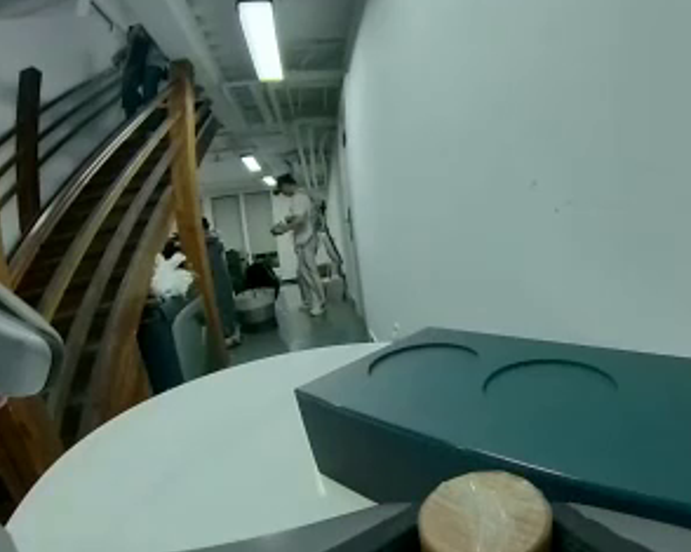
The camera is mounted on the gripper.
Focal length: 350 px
### How far do you reckon the cork stopper seen at (487, 529) is from point (353, 428)?
The straight-line distance between the cork stopper seen at (487, 529) and point (353, 428) is 13.9 cm.

### The teal block seen at (534, 414): less than 8 cm from camera? True or false?
false

### What depth does the camera see the cork stopper seen at (487, 529) at?
From the lens, the cork stopper seen at (487, 529) is about 7.0 cm away.

### need distance the teal block seen at (534, 414) to point (311, 492)
The estimated distance from point (311, 492) to the teal block seen at (534, 414) is 17.1 cm.

### I want the one farther from the camera, point (311, 492) or point (280, 189).
Between point (311, 492) and point (280, 189), the more distant from the lens is point (280, 189).

